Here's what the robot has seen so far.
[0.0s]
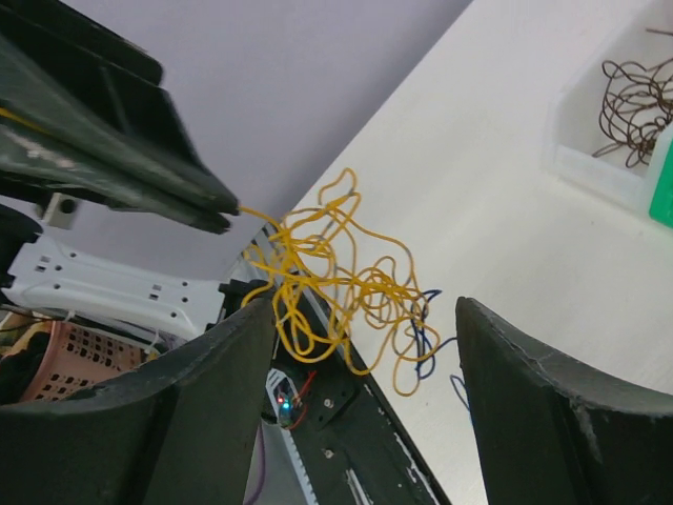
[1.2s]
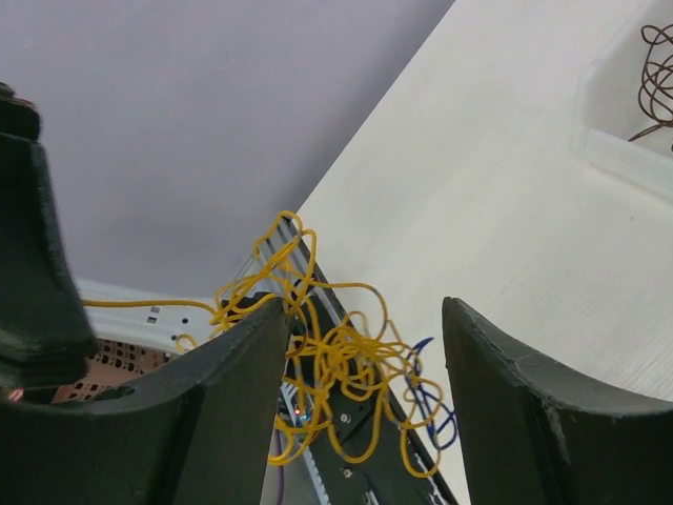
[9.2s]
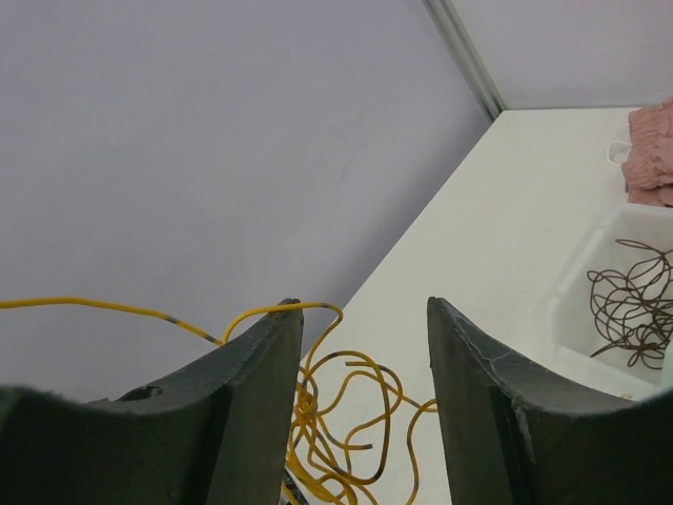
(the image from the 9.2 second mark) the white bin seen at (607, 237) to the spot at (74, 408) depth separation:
39.9cm
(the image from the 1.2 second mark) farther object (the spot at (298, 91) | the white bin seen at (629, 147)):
The spot at (298, 91)
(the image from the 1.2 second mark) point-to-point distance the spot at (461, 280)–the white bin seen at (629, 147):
19.2cm
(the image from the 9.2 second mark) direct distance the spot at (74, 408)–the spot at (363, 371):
61.8cm
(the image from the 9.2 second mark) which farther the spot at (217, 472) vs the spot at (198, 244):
The spot at (198, 244)
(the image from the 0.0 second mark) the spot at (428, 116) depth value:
65.3cm
